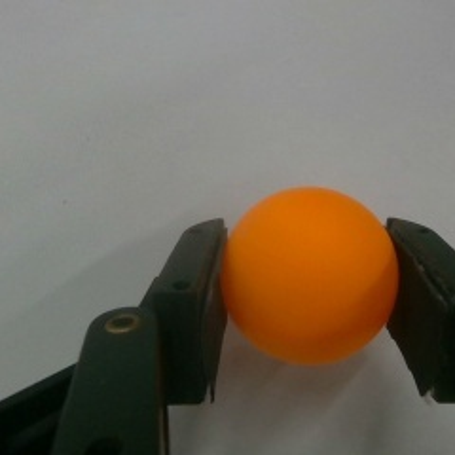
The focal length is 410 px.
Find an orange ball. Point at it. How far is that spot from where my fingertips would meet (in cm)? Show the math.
Where the fingertips would meet: pixel (300, 255), depth ≈ 11.4 cm
Orange ball: pixel (311, 270), depth ≈ 6.7 cm
Ahead = object depth - fingertip depth = 6.7 - 11.4 = -4.7 cm
Right of the fingertips ≈ -0.2 cm
Down from the fingertips ≈ -0.1 cm
Straight-line distance = √(ahead² + right² + down²) = √((-4.7)² + (-0.2)² + (-0.1)²) = 4.7 cm
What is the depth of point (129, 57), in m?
0.161
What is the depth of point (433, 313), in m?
0.071
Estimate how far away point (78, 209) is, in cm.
12.4
